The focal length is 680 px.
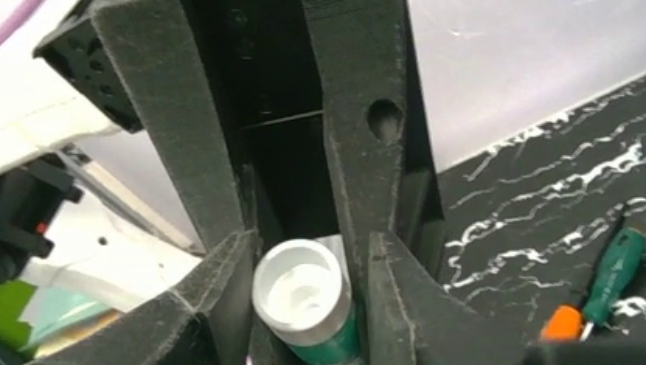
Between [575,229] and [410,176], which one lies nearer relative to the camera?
[410,176]

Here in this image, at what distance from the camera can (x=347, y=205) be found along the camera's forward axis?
0.158 metres

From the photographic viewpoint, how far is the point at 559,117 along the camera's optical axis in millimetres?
719

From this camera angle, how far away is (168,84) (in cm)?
15.8

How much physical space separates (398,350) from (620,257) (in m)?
0.522

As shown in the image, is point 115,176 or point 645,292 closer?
point 645,292

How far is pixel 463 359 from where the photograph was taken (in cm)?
7.7

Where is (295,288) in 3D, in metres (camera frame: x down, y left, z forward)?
(0.022, 0.006, 0.143)

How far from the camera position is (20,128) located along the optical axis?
35.4 cm

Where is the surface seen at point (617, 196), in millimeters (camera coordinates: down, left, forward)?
(13, -272, 612)

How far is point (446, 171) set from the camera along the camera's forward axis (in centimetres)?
76.8

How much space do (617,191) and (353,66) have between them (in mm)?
534

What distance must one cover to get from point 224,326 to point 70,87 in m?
0.253

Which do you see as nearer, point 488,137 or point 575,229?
point 575,229

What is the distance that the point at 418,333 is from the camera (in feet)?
0.286

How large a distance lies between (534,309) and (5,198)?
0.432 metres

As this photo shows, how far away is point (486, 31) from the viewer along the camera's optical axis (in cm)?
70.2

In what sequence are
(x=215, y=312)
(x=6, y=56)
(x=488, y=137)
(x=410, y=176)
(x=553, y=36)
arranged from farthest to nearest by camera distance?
1. (x=488, y=137)
2. (x=553, y=36)
3. (x=6, y=56)
4. (x=410, y=176)
5. (x=215, y=312)

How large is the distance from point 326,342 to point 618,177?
0.554m

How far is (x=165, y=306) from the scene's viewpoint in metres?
0.100

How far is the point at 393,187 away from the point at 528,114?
0.632 meters

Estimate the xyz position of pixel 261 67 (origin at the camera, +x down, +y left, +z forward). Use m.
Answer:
(-0.030, 0.016, 0.175)

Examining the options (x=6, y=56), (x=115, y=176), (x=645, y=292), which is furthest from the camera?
(x=115, y=176)
